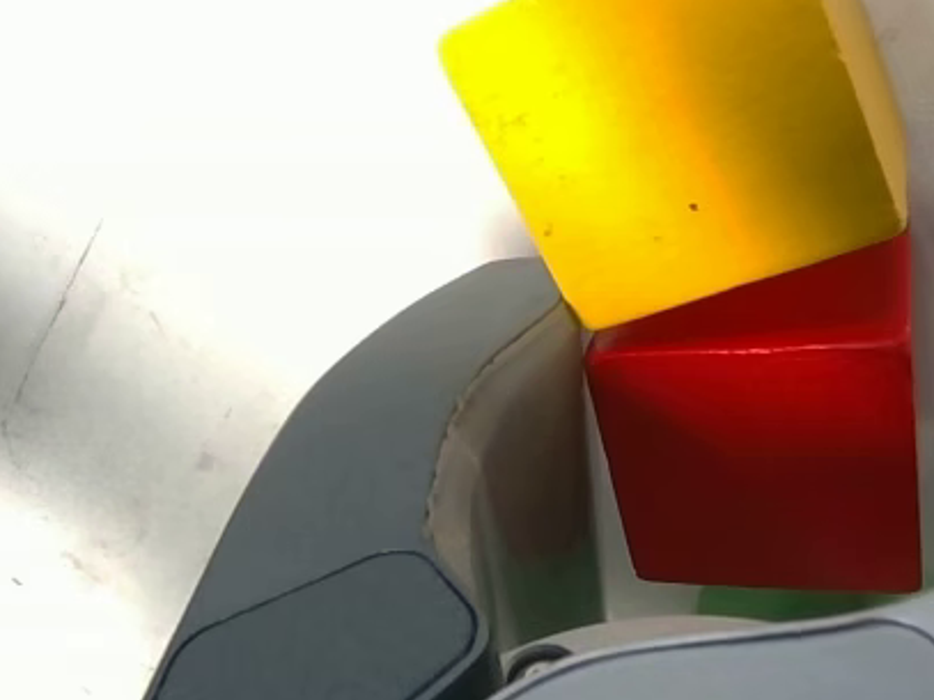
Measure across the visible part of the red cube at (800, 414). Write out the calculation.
Actual size ≈ 3.9 cm
Edges: (599, 422), (913, 411)
Size in the image = √((913 - 599)² + (422 - 411)²) = 314 px
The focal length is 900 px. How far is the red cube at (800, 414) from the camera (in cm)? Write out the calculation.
Distance from the camera = focal length · actual size / size in the image = 900 · 3.9 / 314 = 11.2 cm
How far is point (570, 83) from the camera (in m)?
0.098
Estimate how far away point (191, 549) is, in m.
0.231
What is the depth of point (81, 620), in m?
0.267
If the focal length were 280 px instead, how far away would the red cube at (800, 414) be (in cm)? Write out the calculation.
Distance from the camera = focal length · actual size / size in the image = 280 · 3.9 / 314 = 3.5 cm
